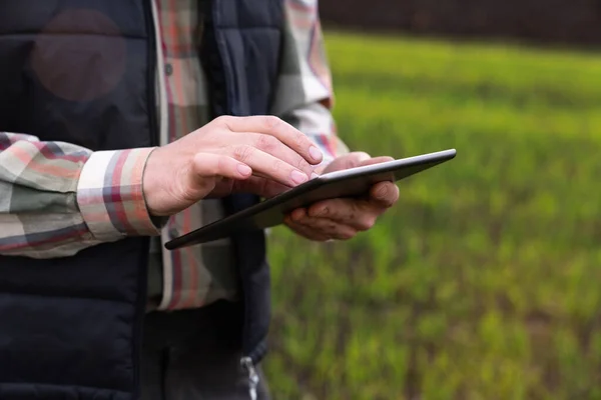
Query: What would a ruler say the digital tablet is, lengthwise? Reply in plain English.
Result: close to 0.24 m
